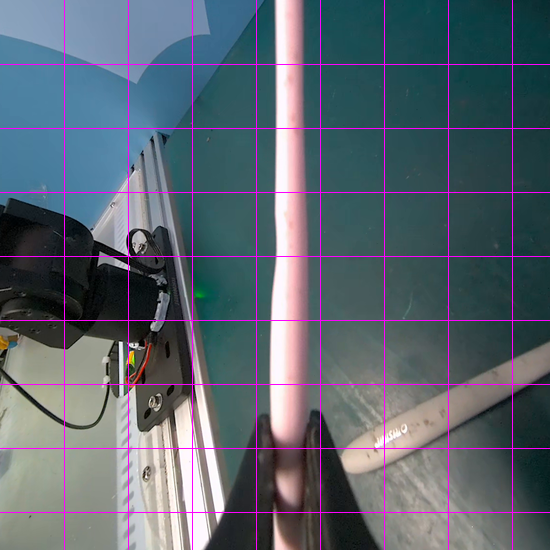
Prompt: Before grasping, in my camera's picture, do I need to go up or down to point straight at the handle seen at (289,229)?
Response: up

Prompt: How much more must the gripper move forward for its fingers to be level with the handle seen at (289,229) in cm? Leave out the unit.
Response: 1.0

